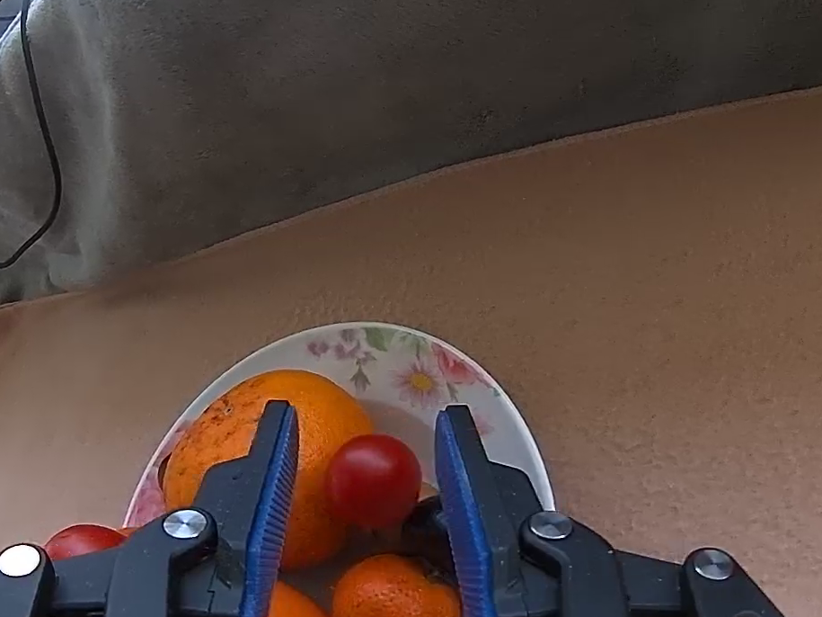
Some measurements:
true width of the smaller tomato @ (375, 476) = 2.3 centimeters
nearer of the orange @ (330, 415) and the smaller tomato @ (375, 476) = the smaller tomato
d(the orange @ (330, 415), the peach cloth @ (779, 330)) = 14.5 centimeters
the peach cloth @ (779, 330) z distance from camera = 13.8 centimeters
